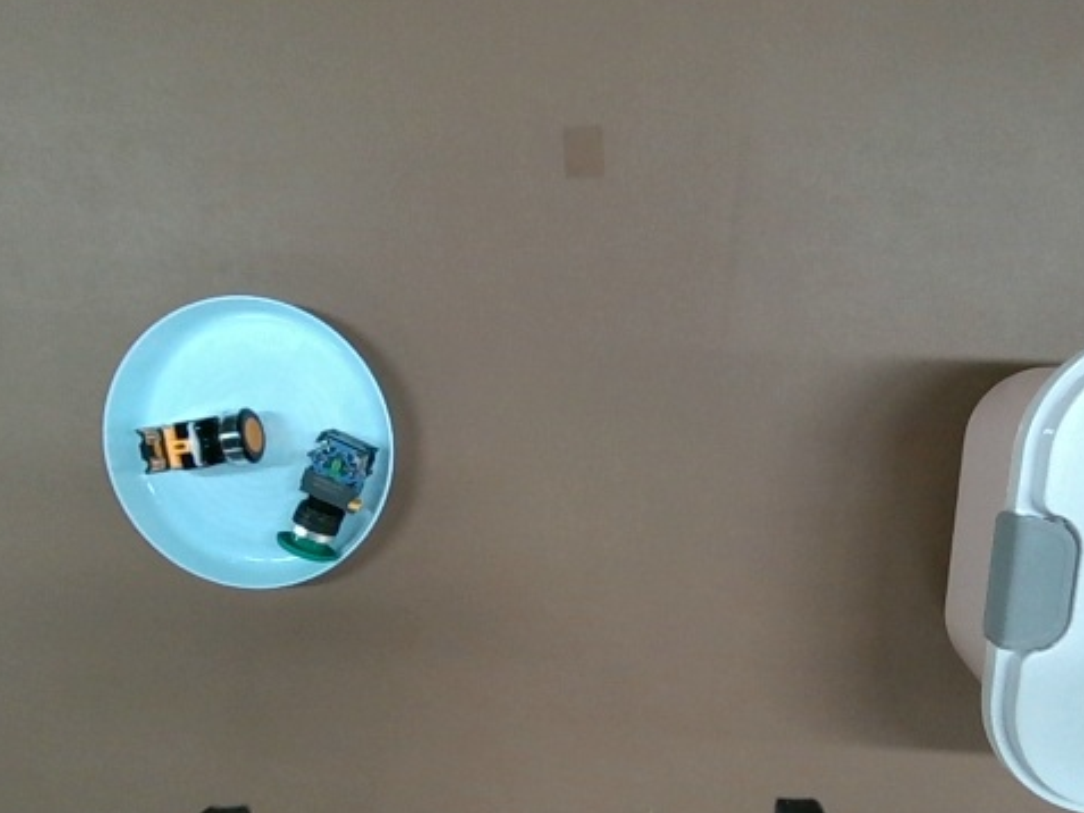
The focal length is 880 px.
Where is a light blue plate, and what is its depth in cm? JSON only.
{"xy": [228, 353], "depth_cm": 55.9}
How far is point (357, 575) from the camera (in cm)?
58.1
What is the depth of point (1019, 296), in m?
0.54
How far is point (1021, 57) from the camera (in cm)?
51.4
